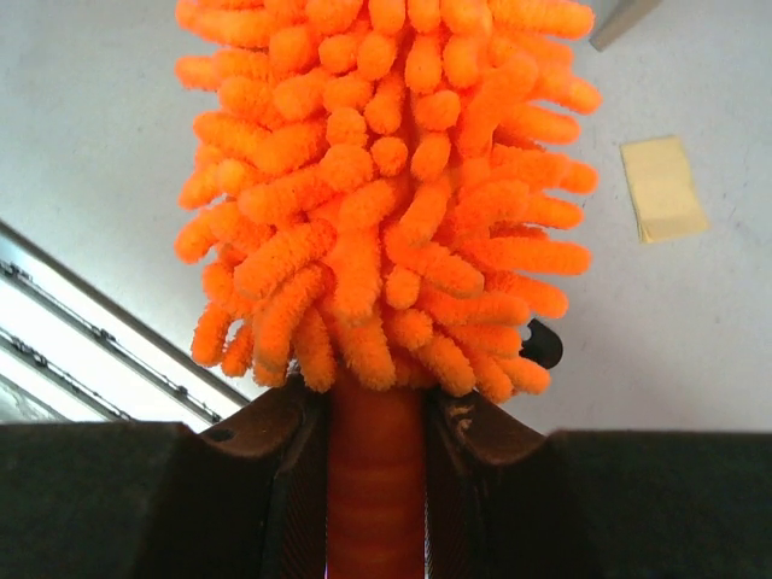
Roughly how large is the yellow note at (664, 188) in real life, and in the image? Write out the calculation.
Physical span ≈ 7.6 cm
Opposite edges: (653, 139), (676, 238)
Apparent span = √((676 − 653)² + (238 − 139)²) = 102 px
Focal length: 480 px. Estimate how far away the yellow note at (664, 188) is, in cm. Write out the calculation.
Depth = focal length × physical span ÷ apparent span = 480 × 7.6 ÷ 102 = 35.8 cm
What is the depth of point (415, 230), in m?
0.091
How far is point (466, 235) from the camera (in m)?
0.097
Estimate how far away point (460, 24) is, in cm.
8.8
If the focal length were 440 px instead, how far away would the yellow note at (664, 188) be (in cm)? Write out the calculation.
Depth = focal length × physical span ÷ apparent span = 440 × 7.6 ÷ 102 = 32.8 cm
